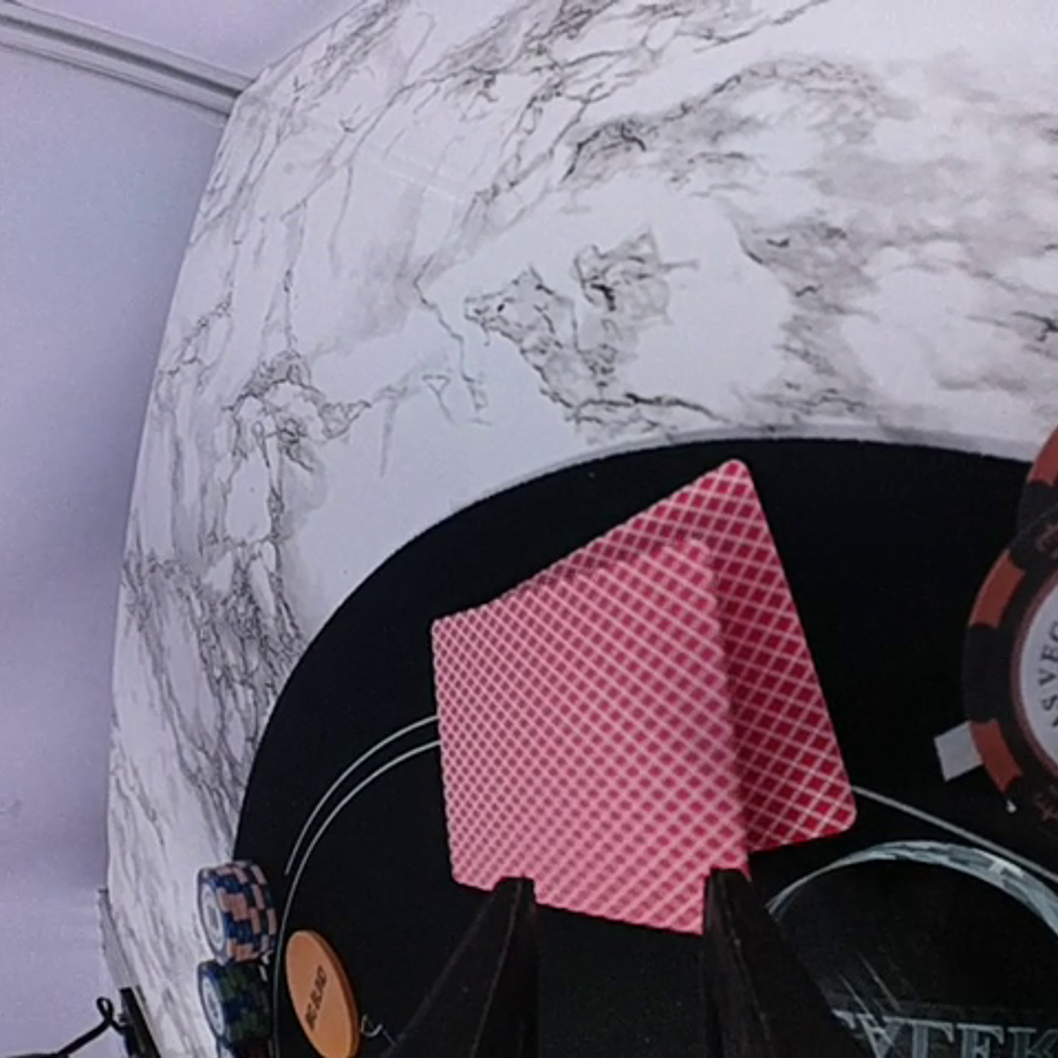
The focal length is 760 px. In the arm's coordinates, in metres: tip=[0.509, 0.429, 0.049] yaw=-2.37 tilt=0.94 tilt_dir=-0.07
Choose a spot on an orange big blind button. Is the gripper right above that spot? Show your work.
Orange big blind button: at (325, 1001)
Where the gripper would land: (745, 862)
Gap right in the image ≈ -0.159 m
Gap up in the image ≈ -0.082 m
Image right, in the arm's axes = (cos(yaw), sin(yaw)) = (cos(-2.37), sin(-2.37)) = (-0.717, -0.697)
Image up, in the arm's axes = (-sin(yaw), cos(yaw)) = (0.697, -0.717)
Move = gap right × image right + gap up × image up = -0.159 × (-0.717, -0.697) + (-0.082) × (0.697, -0.717) = (0.057, 0.170) m
Target = tip + move = (0.509, 0.429) + (0.057, 0.170) = (0.566, 0.599) m
Length of the move = √(0.057² + 0.170²) = 0.179 m
Lined up (within 0.02 m)? 0.179 ≥ 0.02, so no
